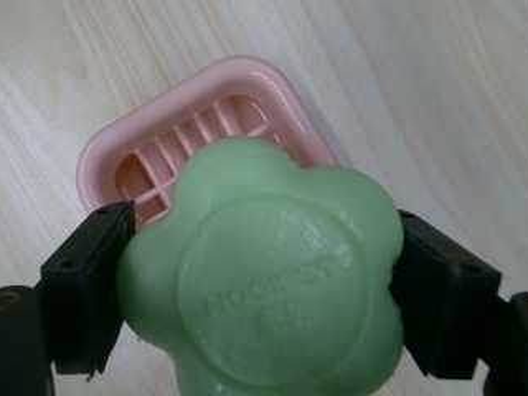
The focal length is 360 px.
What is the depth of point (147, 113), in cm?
12.6
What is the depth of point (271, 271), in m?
0.068
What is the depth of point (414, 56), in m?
0.150
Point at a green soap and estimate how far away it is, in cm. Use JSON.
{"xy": [254, 276], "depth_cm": 6.8}
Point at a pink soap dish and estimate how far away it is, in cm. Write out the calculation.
Location: (236, 99)
Endpoints: (78, 177), (301, 104)
Apparent span = √((301 − 78)² + (177 − 104)²) = 235 px
True span ≈ 8.2 cm
Distance from the camera = focal length × true span / apparent span = 360 × 8.2 / 235 = 12.6 cm
